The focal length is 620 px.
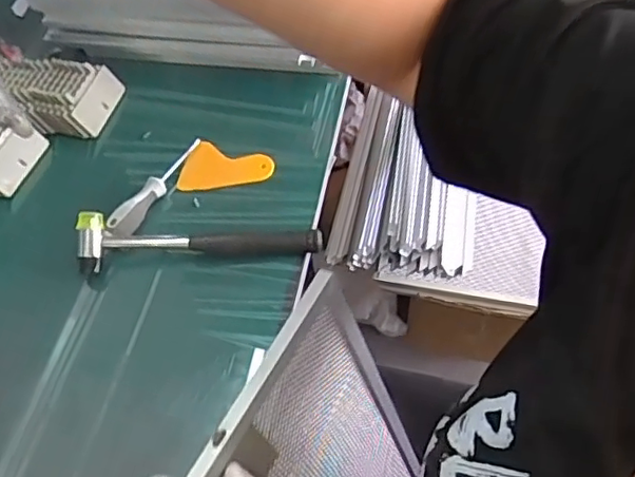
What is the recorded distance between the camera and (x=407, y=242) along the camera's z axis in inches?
31.57

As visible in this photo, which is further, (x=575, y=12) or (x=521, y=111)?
(x=521, y=111)

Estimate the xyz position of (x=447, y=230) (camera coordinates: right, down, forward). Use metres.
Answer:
(0.167, -0.010, 0.803)

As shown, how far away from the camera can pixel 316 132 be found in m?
0.83

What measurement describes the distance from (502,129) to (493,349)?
76.0cm

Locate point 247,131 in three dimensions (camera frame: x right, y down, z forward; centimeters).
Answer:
(-9.7, -14.8, 86.6)

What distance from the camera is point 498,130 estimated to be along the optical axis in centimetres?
35.0

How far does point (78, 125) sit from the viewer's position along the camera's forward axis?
725mm

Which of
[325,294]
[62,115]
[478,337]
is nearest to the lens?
[325,294]

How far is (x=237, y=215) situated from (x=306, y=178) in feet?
0.52

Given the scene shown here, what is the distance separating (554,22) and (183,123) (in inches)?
25.79

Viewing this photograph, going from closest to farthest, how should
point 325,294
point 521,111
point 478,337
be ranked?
point 521,111, point 325,294, point 478,337

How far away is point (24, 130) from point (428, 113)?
0.723ft

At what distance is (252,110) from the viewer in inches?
32.70

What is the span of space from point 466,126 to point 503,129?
2.1 centimetres

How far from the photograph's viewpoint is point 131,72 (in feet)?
2.69

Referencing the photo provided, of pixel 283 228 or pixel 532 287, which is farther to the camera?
pixel 283 228

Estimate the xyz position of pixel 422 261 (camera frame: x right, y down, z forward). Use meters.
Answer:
(0.137, 0.030, 0.818)

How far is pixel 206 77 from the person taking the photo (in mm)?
808

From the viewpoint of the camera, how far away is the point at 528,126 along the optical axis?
337mm

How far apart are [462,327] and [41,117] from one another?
0.74m

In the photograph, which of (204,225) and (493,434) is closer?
(493,434)

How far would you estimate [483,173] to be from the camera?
15.12 inches
